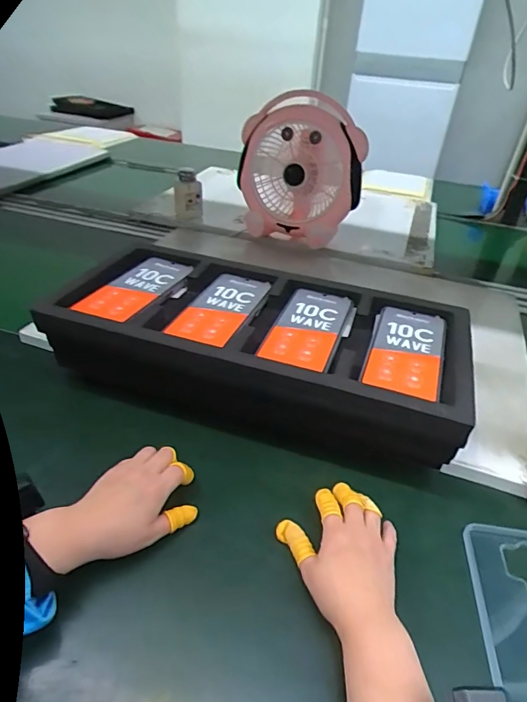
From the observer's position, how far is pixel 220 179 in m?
1.261

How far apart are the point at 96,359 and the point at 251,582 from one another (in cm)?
29.5

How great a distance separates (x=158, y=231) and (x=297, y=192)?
0.323 metres

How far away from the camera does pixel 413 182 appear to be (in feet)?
4.847

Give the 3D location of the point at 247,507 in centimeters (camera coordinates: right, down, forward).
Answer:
(-1.6, 15.8, 44.8)

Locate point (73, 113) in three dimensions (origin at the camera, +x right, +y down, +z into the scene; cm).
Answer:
(-105.6, -132.0, 247.4)

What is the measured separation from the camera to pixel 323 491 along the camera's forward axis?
0.455 metres

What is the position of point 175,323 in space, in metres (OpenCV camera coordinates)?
(-0.102, -0.032, 0.516)

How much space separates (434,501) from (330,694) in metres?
0.209

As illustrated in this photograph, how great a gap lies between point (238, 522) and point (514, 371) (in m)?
0.440

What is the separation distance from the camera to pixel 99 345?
19.59 inches

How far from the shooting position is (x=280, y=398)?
460 millimetres

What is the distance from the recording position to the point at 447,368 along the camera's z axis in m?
0.481

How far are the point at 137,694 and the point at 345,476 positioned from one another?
0.261 metres

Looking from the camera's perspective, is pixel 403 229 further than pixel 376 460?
Yes

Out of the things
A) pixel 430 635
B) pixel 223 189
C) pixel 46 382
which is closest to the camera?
pixel 430 635

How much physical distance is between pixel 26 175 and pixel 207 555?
1.211 metres

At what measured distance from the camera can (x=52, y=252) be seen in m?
0.976

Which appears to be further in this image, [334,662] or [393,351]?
[393,351]

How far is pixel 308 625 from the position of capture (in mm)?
375

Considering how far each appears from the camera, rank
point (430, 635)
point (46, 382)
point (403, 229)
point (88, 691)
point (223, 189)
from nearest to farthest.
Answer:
point (88, 691)
point (430, 635)
point (46, 382)
point (403, 229)
point (223, 189)

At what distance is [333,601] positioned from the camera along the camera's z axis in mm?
354

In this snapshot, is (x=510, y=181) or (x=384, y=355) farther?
(x=510, y=181)
